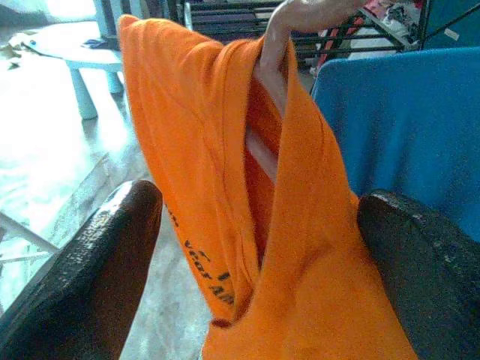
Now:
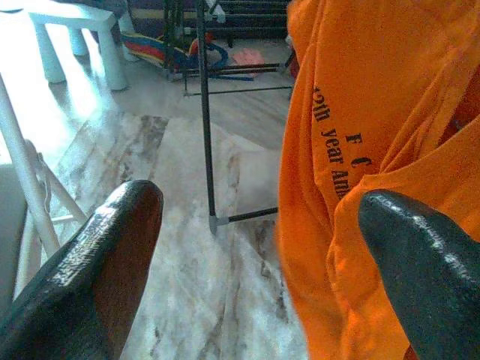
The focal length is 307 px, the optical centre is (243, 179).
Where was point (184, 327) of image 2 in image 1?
out of view
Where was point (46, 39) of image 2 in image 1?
[80, 82]
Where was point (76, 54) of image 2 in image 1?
[112, 92]
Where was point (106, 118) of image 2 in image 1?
[124, 152]
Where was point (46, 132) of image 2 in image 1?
[70, 164]
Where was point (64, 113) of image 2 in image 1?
[89, 147]
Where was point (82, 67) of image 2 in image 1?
[116, 103]
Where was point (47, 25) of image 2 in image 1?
[82, 69]
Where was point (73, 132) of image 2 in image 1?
[92, 165]
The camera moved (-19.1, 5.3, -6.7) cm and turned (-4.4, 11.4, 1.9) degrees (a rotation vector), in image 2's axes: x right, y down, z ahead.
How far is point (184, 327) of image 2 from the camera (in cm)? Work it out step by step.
In image 1: out of view, so can't triangulate
Depth by eye ≈ 74.0 cm
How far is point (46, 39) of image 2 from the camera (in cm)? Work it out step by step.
In image 1: (80, 82)
Lens distortion: small
Without the rotation = (80, 82) rotated by (4.4, -11.4, -1.9) degrees = (-20, 46)
Disparity in x = -20 - 46 = -66 px
Pixels from centre = -20 - 243 = -263 px
Depth = (focal length × move right - pixels from centre × move ahead) / disparity = (307 × (-19.1) - (-263) × (-6.7)) / (-66) = (-5863.7 - 1762.1) / (-66) = -7625.8 / (-66) = 115.5 cm
